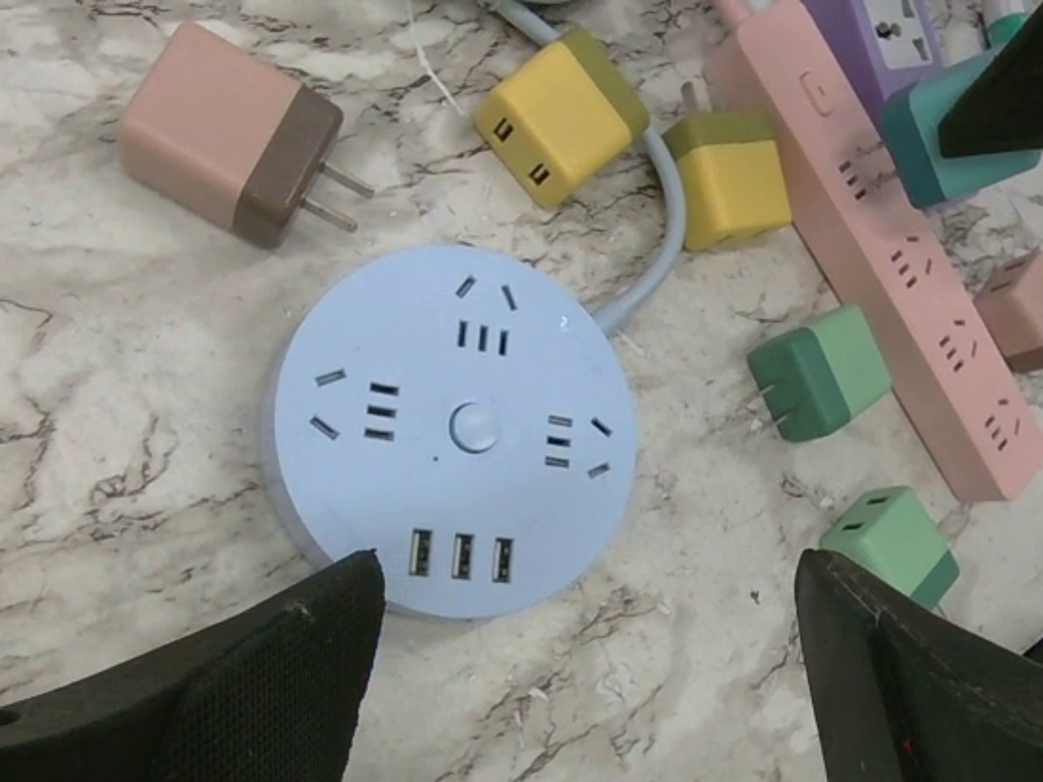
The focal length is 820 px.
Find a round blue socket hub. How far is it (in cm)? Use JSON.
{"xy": [452, 431], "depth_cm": 23.1}
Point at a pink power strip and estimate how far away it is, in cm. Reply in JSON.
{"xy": [774, 74], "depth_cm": 31.5}
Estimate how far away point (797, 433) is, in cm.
32.2
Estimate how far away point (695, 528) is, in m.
0.305
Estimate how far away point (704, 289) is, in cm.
32.0
